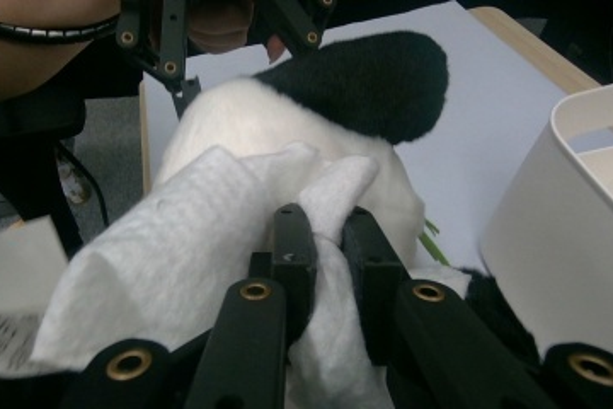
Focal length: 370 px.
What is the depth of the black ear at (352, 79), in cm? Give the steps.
Actual span ≈ 3.5 cm
Opposite edges: (346, 42), (363, 134)
Span in the image = √((363 - 346)² + (134 - 42)²) = 94 px
Distance from the camera = focal length · actual span / span in the image = 370 · 3.5 / 94 = 13.8 cm
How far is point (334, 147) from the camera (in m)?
0.14
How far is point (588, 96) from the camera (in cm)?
22.5
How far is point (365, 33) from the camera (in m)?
0.55
